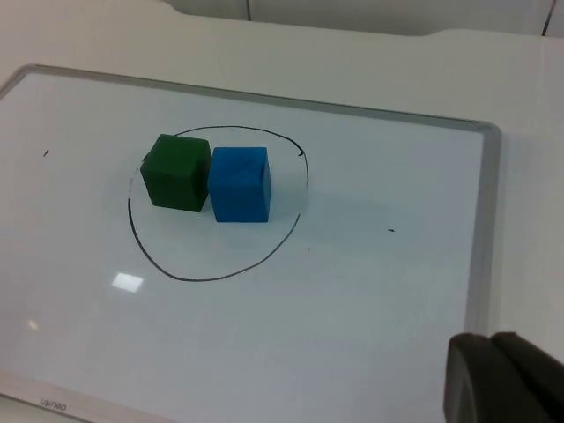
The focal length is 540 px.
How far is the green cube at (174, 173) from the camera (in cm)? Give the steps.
True size ≈ 6.7 cm
Opposite edges: (170, 207), (179, 136)
Size in the image = √((179 - 170)² + (207 - 136)²) = 72 px
Depth = focal length × true size / size in the image = 540 × 6.7 / 72 = 50.2 cm
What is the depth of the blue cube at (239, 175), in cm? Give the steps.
True size ≈ 6.7 cm
Opposite edges: (239, 147), (239, 221)
Size in the image = 221 - 147 = 74 px
Depth = focal length × true size / size in the image = 540 × 6.7 / 74 = 48.9 cm
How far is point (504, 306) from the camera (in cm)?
42.7
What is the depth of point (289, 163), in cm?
54.8
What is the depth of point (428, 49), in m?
0.672
